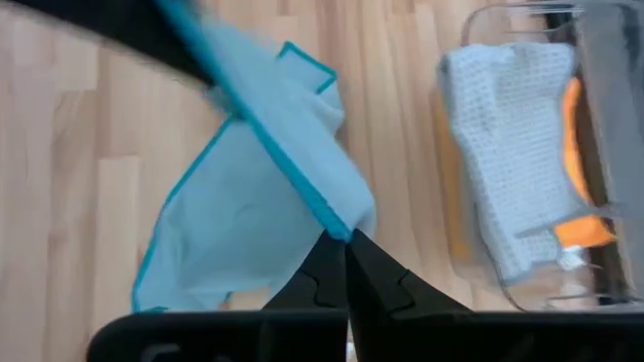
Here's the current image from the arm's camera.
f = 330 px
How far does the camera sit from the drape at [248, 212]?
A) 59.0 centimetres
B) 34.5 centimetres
B)

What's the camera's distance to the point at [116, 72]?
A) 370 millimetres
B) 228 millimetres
A)

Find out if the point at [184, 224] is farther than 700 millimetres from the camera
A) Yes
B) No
B)

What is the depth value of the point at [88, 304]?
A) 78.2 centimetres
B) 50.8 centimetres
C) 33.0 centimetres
C)

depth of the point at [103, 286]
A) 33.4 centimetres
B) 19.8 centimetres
A)

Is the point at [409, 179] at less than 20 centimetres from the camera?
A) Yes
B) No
B)

